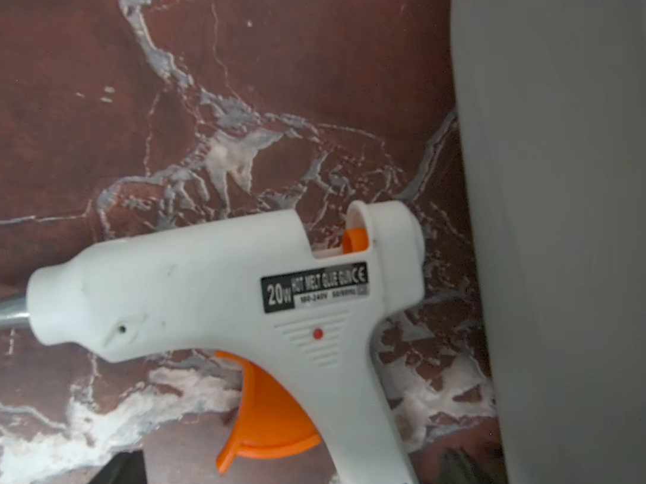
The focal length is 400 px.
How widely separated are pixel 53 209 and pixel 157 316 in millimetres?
46

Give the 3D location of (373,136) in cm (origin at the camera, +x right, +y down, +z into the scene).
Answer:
(1.6, -3.2, 13.2)

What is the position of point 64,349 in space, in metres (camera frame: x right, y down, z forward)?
(-0.077, 0.030, 0.112)

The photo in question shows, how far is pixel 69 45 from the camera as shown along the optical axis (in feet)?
0.359

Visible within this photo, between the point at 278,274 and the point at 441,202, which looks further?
the point at 441,202

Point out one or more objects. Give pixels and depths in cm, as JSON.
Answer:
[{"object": "black label", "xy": [314, 289], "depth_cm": 10.7}, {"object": "white glue gun", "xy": [222, 295], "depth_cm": 10.2}]

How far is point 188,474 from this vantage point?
0.123m

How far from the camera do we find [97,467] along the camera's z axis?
0.380 ft

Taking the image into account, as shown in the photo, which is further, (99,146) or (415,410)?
(415,410)

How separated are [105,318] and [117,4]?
0.276 feet

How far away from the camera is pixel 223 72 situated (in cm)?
12.0

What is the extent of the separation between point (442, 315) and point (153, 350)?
9.4 centimetres

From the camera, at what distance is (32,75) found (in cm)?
10.7

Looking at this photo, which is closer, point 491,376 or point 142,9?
point 142,9

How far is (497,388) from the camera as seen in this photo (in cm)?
13.4

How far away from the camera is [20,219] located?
0.355ft

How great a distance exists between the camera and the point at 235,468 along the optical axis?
126 millimetres

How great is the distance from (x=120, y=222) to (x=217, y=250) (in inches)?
1.47
